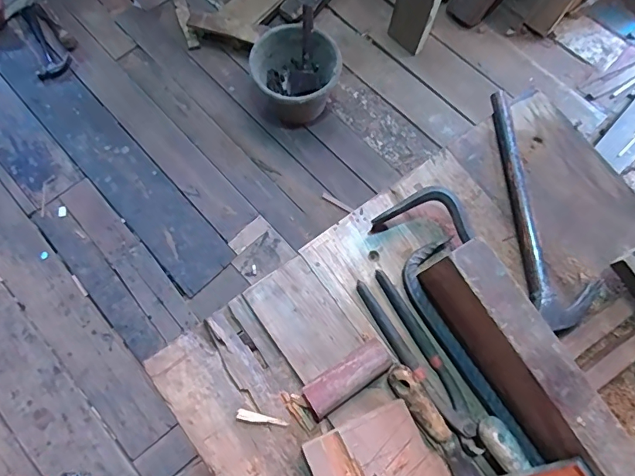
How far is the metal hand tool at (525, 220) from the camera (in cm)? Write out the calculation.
Edges: (490, 96), (595, 298)
Physical span across the view ≈ 28.6 cm
Span in the image = √((595 − 490)² + (298 − 96)²) = 228 px
Focal length ≈ 450 px
Distance = focal length × physical span ÷ span in the image = 450 × 28.6 ÷ 228 = 56.4 cm
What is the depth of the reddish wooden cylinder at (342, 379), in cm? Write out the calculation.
Edges: (309, 405), (386, 348)
Physical span across the view ≈ 10.4 cm
Span in the image = √((386 − 309)² + (405 − 348)²) = 96 px
Distance = focal length × physical span ÷ span in the image = 450 × 10.4 ÷ 96 = 48.8 cm
